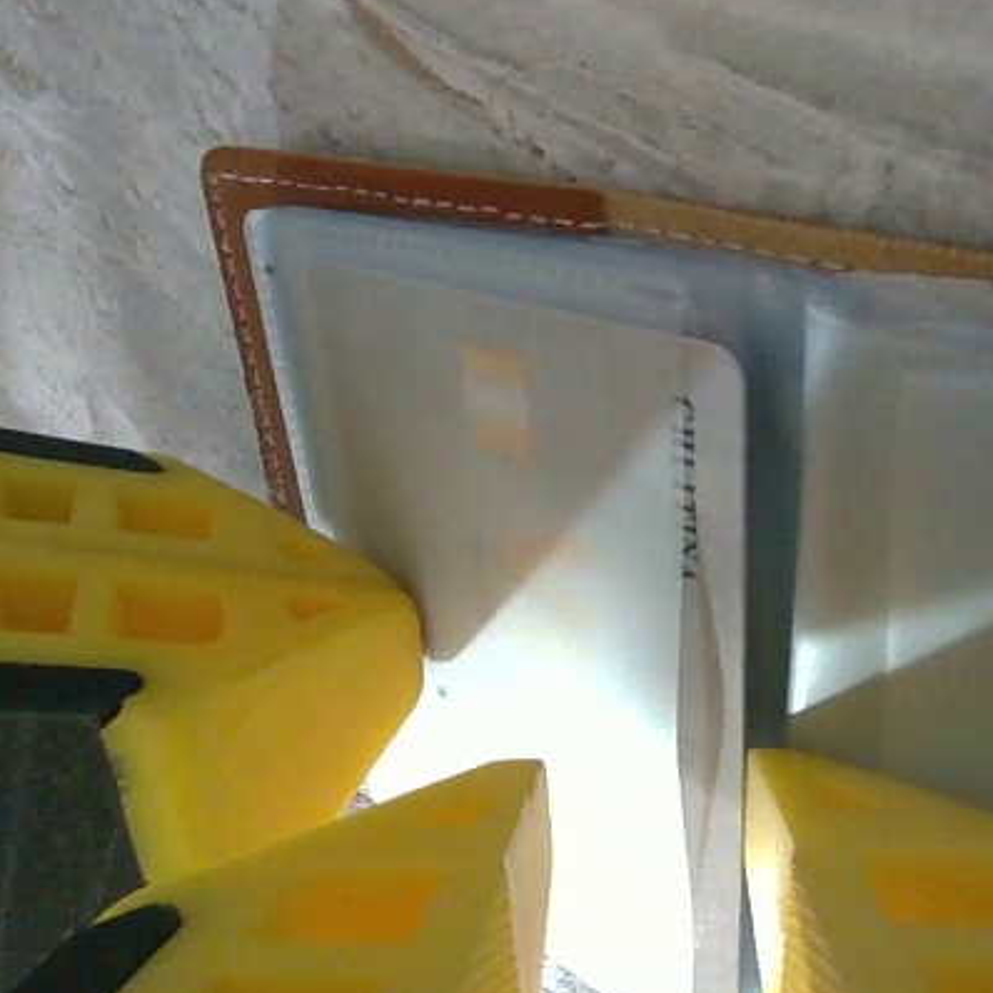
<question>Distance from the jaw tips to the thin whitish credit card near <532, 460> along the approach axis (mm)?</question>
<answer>Approximately 22 millimetres.</answer>
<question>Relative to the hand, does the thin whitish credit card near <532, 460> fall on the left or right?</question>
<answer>Left.</answer>
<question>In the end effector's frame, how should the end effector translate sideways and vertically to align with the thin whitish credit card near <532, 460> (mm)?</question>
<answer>Left: 12 millimetres; up: 25 millimetres.</answer>
